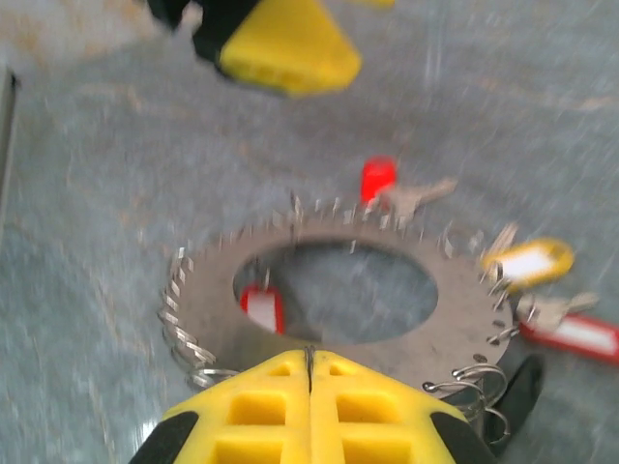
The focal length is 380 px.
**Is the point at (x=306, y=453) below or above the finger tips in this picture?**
The point at (x=306, y=453) appears below the finger tips in the picture.

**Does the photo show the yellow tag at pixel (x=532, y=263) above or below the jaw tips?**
In the photo, the yellow tag at pixel (x=532, y=263) is above the jaw tips.

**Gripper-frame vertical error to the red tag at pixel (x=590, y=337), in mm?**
The up/down offset of the red tag at pixel (x=590, y=337) from the tool axis, in the gripper's frame, is 41 millimetres down.

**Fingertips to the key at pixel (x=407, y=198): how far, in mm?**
The key at pixel (x=407, y=198) is 164 millimetres away.

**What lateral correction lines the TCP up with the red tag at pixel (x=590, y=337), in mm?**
Around 120 millimetres to the right.

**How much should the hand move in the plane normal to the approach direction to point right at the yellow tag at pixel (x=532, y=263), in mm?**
The sideways and vertical offset from the gripper's axis to the yellow tag at pixel (x=532, y=263) is 111 millimetres to the right and 27 millimetres down.

